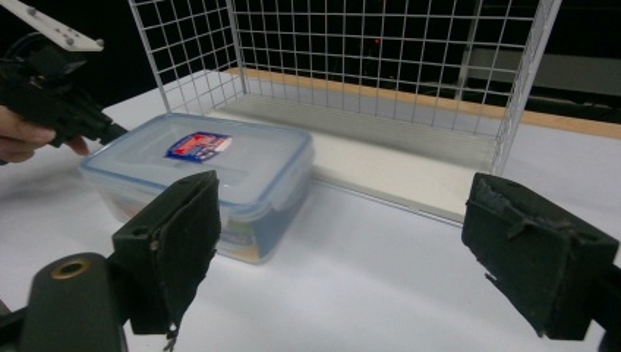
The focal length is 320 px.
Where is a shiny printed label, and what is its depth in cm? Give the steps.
Location: (198, 145)
Edge pixels: (170, 147), (226, 147)
Span in the image = 226 − 170 = 56 px
Actual span ≈ 5.5 cm
Depth = focal length × actual span ÷ span in the image = 320 × 5.5 ÷ 56 = 31.4 cm
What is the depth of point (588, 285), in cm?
6.4
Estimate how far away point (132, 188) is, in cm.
26.1
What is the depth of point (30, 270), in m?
0.274
